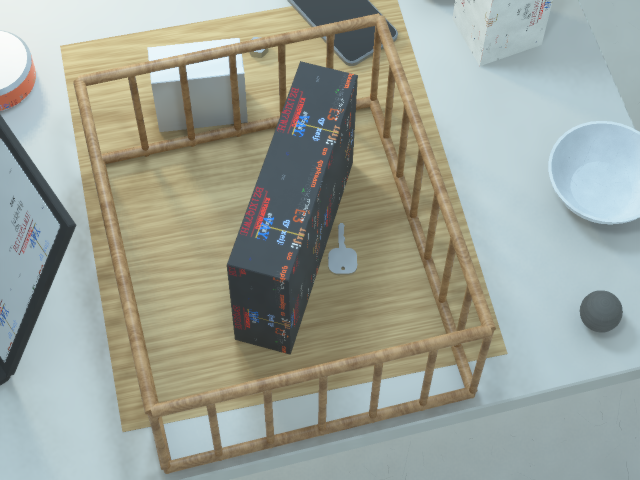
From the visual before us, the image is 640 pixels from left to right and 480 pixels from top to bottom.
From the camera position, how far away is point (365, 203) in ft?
4.46

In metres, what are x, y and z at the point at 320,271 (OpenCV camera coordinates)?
(0.000, 0.031, 1.322)

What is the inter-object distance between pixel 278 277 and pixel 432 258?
0.743 ft

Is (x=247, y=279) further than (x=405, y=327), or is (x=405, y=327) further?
(x=405, y=327)

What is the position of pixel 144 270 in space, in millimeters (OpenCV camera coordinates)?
(-170, 30, 1321)

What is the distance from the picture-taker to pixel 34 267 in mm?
1173

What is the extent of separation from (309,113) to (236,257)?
15.8 cm

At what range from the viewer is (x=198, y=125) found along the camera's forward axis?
139.5 centimetres

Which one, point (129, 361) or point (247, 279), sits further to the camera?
point (129, 361)

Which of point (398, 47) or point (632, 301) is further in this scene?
point (398, 47)

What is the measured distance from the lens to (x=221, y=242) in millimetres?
1336

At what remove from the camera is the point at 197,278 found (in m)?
1.32

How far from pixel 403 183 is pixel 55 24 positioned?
420 millimetres

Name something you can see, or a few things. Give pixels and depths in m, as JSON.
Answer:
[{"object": "ball", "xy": [601, 311], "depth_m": 1.263}, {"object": "key", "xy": [342, 257], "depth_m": 1.325}]

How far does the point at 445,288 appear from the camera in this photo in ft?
4.16

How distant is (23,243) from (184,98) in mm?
231

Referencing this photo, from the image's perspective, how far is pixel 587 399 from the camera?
199.7 cm

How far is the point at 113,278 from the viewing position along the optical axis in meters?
1.32
